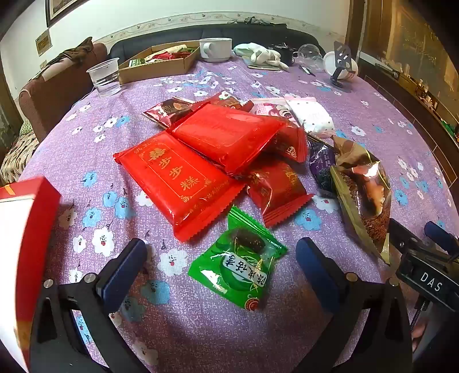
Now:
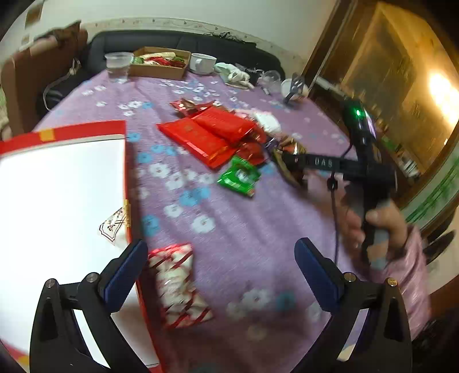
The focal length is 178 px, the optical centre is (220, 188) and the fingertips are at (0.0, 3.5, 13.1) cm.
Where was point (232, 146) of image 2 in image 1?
[234, 179]
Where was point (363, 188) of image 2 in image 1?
out of view
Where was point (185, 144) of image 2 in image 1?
[144, 187]
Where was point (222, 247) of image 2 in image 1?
out of view
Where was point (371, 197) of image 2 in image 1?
out of view
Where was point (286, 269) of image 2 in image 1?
out of view
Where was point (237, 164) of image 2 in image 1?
[233, 232]
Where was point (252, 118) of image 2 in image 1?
[282, 110]
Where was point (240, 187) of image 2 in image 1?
[231, 293]
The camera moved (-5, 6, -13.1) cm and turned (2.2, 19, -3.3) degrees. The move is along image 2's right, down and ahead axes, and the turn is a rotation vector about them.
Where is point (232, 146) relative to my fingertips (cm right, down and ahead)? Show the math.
Same point in image 1: (234, 179)
Lens distortion: small
With the camera's turn undone = (234, 179) rotated by (-2.2, -19, 3.3) degrees = (174, 185)
Disparity in x = 174 - 232 = -58 px
Pixels from centre = 174 - 220 = -46 px
Depth = (focal length · move right - pixels from centre · move ahead) / disparity = (178 · (-5) - (-46) · (-13.1)) / (-58) = (-890 - 602.6) / (-58) = -1492.6 / (-58) = 25.7 cm
Right of the camera = (x - centre x) · depth / focal length = (232 - 220) · 25.7 / 178 = 1.7 cm
Down from the camera = (y - centre y) · depth / focal length = (146 - 188) · 25.7 / 178 = -6.1 cm
Offset = (right, down, depth) - fingertips = (1.7, -6.1, 25.7) - (0.0, 3.5, 13.1) = (1.7, -9.6, 12.6) cm
Between the fingers? no
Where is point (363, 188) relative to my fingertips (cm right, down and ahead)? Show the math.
Same point in image 1: out of view, so can't triangulate
Estimated depth ≈ 16.4 cm
Right of the camera ≈ 17.4 cm
Down from the camera ≈ 0.1 cm
Offset = (right, down, depth) - fingertips = (17.4, 0.1, 16.4) - (0.0, 3.5, 13.1) = (17.4, -3.4, 3.3) cm
Between the fingers? no
